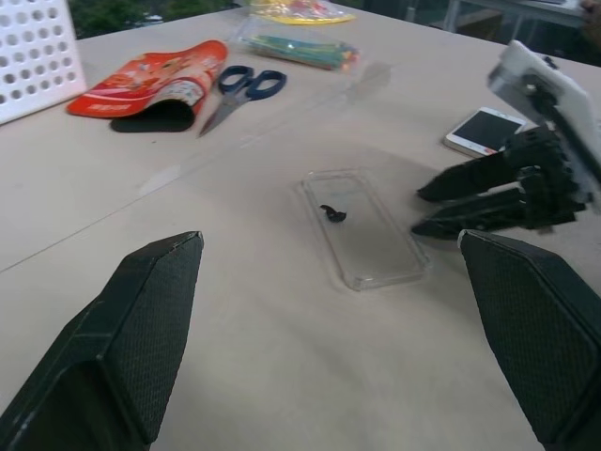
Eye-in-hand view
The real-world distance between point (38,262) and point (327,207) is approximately 20.1cm.
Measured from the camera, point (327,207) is 29.2cm away.
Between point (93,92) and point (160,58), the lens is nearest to point (93,92).
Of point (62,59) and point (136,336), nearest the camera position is point (136,336).
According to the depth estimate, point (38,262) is 23.3cm from the camera.
